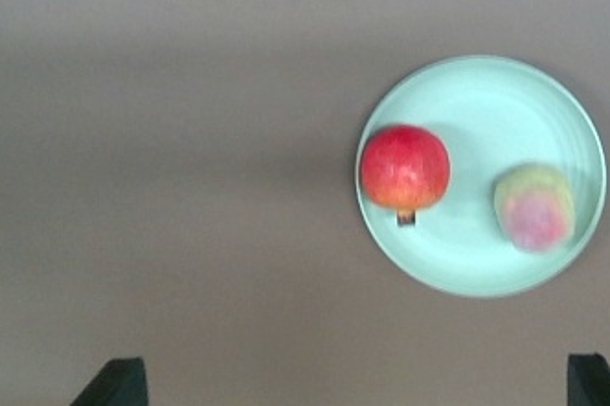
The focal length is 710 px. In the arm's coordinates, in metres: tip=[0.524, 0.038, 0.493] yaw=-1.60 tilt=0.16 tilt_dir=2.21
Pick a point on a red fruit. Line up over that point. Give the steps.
Red fruit: at (406, 160)
Spot straight below the gripper: (454, 62)
Error right in the image ≈ -0.039 m
Error up in the image ≈ -0.077 m
Image right, in the arm's axes = (cos(yaw), sin(yaw)) = (cos(-1.60), sin(-1.60)) = (-0.029, -1.000)
Image up, in the arm's axes = (-sin(yaw), cos(yaw)) = (1.000, -0.029)
Move = error right * image right + error up * image up = -0.039 * (-0.029, -1.000) + (-0.077) * (1.000, -0.029) = (-0.076, 0.041) m
New position = tip + move = (0.524, 0.038) + (-0.076, 0.041) = (0.448, 0.079) m
Distance to move = sqrt((-0.076)^2 + 0.041^2) = 0.086 m
Lined up to begin with (within 0.02 m)? 0.086 >= 0.02, so no
